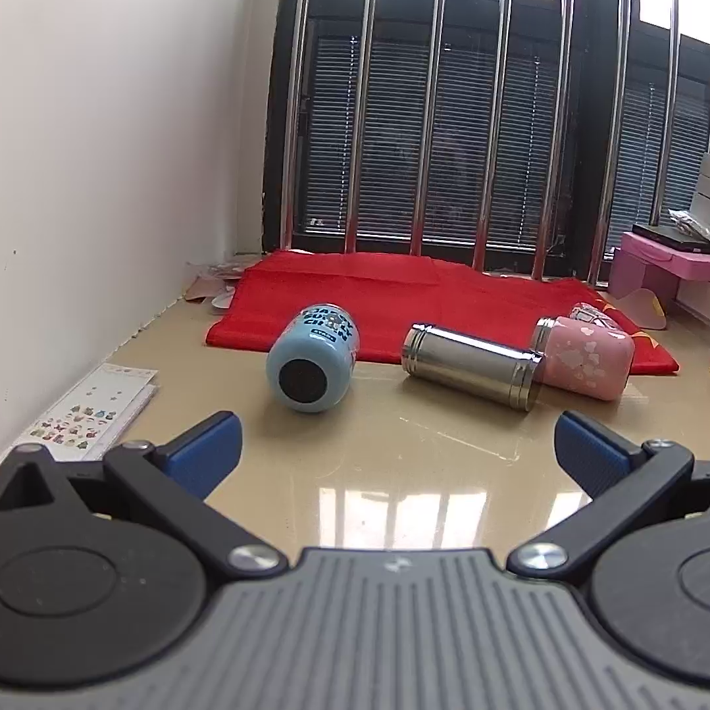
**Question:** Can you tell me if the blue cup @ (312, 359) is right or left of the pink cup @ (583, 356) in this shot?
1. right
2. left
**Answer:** 2

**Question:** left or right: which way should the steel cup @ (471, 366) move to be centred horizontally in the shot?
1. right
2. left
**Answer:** 2

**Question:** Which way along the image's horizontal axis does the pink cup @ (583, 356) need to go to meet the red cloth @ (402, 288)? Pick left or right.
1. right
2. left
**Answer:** 2

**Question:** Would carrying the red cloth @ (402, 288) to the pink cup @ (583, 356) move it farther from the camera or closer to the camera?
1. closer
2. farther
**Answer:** 1

